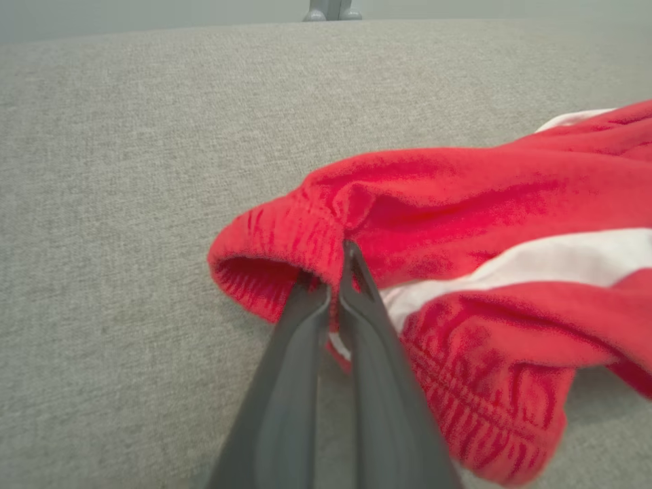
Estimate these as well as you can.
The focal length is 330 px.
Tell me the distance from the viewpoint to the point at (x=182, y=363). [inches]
4.4 inches

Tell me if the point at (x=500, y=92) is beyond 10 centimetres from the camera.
yes

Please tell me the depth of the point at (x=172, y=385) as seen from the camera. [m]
0.107 metres

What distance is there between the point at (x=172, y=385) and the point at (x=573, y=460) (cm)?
14.0 centimetres

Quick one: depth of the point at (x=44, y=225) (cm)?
12.9 centimetres

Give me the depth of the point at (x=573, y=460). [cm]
11.5 centimetres

